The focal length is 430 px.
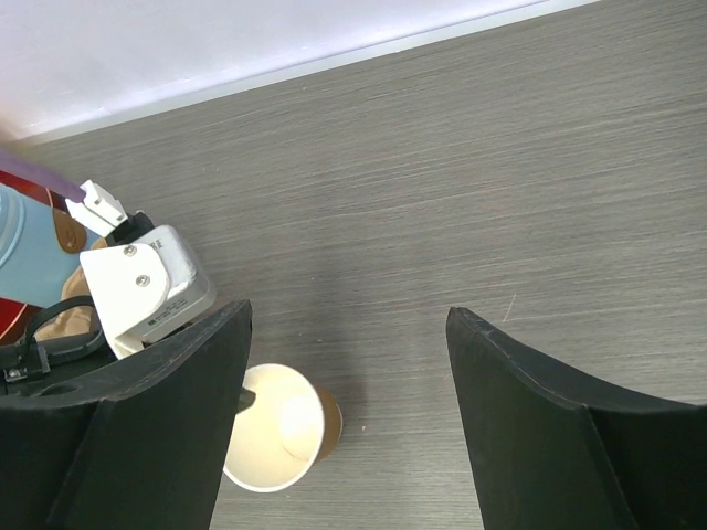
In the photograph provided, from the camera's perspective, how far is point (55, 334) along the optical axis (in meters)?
0.43

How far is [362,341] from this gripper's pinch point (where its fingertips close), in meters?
0.26

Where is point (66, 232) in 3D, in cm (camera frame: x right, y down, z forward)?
(-29.9, -3.3, 44.5)

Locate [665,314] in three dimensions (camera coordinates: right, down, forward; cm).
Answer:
(24.6, 3.9, 33.9)

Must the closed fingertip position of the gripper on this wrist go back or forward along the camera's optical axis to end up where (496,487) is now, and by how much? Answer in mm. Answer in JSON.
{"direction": "back", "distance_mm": 51}

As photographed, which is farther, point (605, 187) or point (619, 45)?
point (619, 45)

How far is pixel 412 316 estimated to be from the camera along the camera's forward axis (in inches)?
15.74

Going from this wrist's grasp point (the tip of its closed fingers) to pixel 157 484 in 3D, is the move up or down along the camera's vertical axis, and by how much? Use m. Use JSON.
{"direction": "down", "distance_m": 0.024}

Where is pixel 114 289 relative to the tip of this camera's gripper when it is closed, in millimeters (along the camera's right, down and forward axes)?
(-109, -6, 50)

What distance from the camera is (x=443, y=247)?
0.41 metres

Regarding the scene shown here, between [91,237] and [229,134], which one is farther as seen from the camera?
[229,134]

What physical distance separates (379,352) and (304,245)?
5.50 inches

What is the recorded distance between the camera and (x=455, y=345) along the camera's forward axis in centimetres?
13.9

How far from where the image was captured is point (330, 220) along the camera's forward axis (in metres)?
0.46

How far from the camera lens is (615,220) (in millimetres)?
372

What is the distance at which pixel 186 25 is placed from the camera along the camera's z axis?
0.51m

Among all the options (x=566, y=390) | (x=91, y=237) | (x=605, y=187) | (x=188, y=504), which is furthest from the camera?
(x=91, y=237)

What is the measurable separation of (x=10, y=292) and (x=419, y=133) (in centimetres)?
44.0

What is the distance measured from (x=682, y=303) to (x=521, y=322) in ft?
0.40

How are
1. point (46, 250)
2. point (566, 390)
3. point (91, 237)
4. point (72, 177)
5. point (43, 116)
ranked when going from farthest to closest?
point (43, 116)
point (72, 177)
point (91, 237)
point (46, 250)
point (566, 390)

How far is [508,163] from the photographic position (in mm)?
418

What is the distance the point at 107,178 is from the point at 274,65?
0.27 meters

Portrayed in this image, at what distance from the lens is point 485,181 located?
0.42 meters

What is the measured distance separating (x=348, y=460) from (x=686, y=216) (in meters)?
0.35

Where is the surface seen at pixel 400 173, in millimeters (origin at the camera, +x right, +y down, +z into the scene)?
(47, -94, 450)

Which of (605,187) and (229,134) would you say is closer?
(605,187)

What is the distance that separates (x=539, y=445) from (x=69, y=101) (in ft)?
2.51
